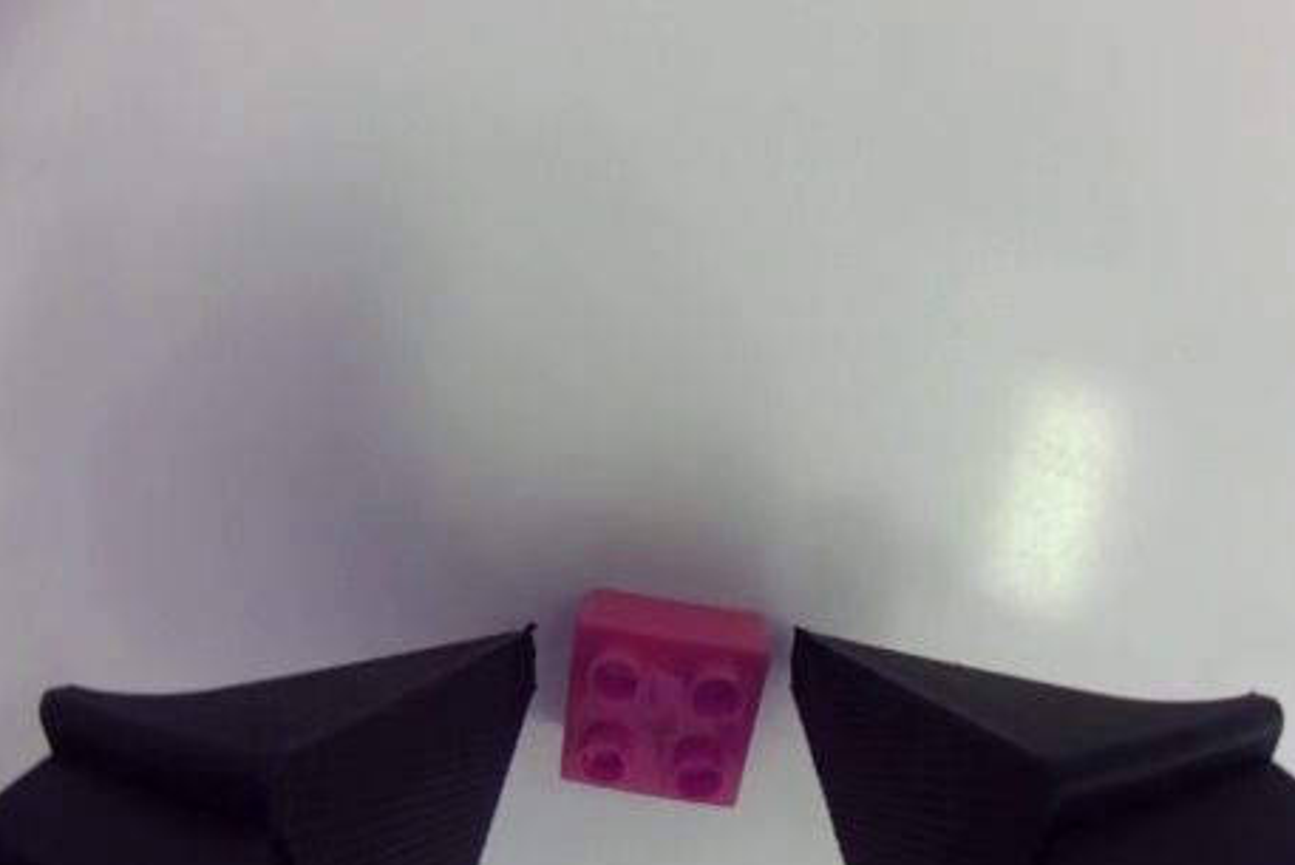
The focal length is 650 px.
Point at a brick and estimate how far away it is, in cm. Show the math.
Pixel: (673, 699)
Endpoints: (569, 682), (756, 714)
Apparent span = sqrt((756 - 569)^2 + (714 - 682)^2) = 190 px
Real span ≈ 3.0 cm
Distance = focal length * real span / apparent span = 650 * 3.0 / 190 = 10.3 cm
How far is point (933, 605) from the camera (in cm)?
11.4
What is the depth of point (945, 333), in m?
0.109
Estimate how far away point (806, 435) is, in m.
0.113
